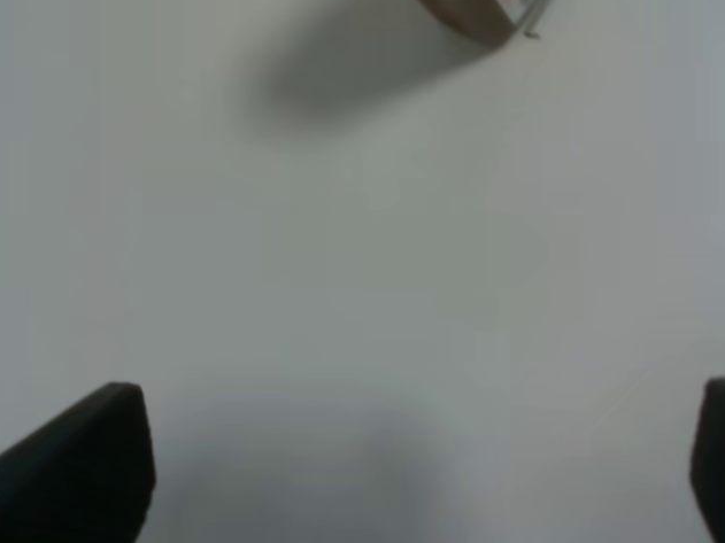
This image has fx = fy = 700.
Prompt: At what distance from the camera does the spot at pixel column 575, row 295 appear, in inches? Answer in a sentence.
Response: The spot at pixel column 575, row 295 has a depth from the camera of 9.4 inches.

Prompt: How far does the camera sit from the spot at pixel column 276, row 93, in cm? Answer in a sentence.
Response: In camera coordinates, the spot at pixel column 276, row 93 has a depth of 29.4 centimetres.

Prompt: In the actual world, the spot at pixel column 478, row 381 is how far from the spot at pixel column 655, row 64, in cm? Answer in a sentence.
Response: The spot at pixel column 655, row 64 lies at a distance from the spot at pixel column 478, row 381 of about 12.3 centimetres.

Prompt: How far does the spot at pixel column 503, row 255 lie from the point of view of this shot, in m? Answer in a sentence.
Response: The spot at pixel column 503, row 255 appears at a camera distance of 0.250 metres.

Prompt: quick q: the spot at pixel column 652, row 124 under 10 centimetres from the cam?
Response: No.

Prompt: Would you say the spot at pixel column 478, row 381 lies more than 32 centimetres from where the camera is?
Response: No.

